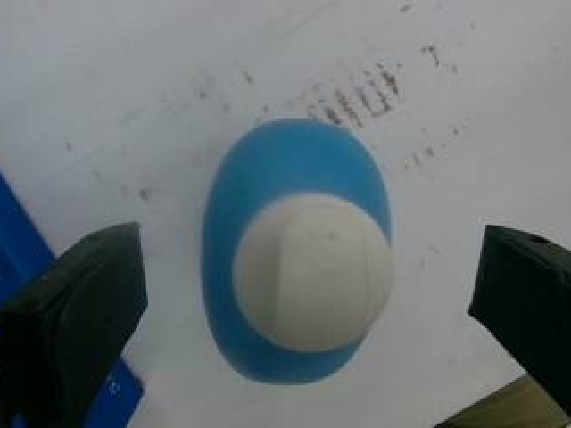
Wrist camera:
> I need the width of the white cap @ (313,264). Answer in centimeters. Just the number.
3.1
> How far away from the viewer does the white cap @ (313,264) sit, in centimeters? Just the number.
7.1
